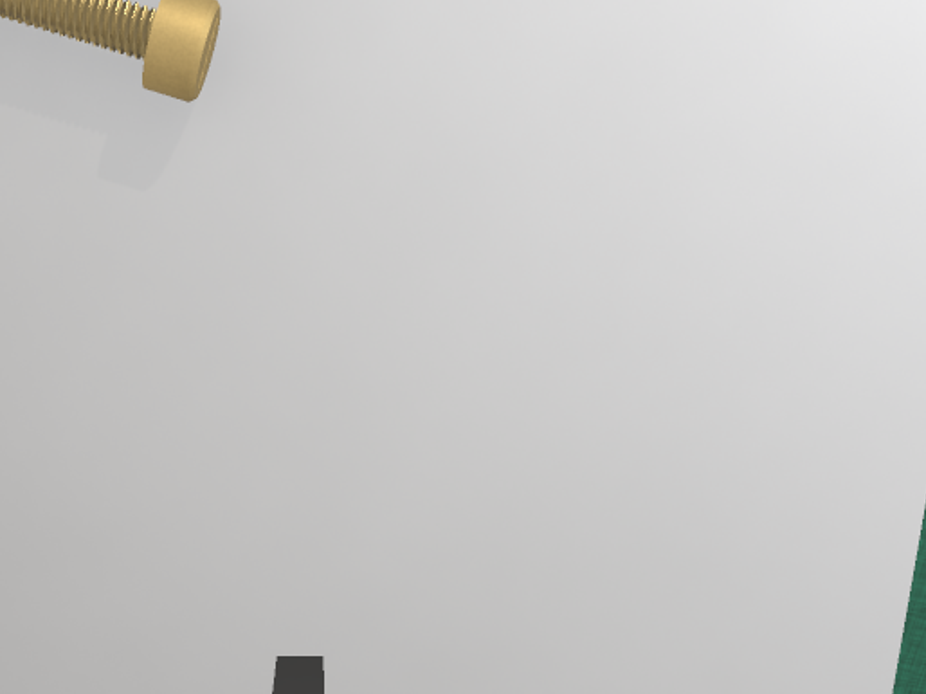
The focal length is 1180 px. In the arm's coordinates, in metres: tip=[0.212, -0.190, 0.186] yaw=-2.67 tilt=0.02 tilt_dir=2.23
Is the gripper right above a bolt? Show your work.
Bolt: pixel (62, 8)
Where the gripper would land: (204, 421)
Error right in the picture: about -0.027 m
Error up in the picture: about 0.097 m
Picture right, in the arm's axes = (cos(yaw), sin(yaw)) = (cos(-2.67), sin(-2.67)) = (-0.891, -0.454)
Picture up, in the arm's axes = (-sin(yaw), cos(yaw)) = (0.454, -0.891)
Move = error right * picture right + error up * picture up = -0.027 * (-0.891, -0.454) + 0.097 * (0.454, -0.891) = (0.068, -0.074) m
New position = tip + move = (0.212, -0.190) + (0.068, -0.074) = (0.280, -0.264) m
Length of the move = sqrt(0.068^2 + (-0.074)^2) = 0.100 m
Lined up (within 0.02 m)? 0.100 >= 0.02, so no
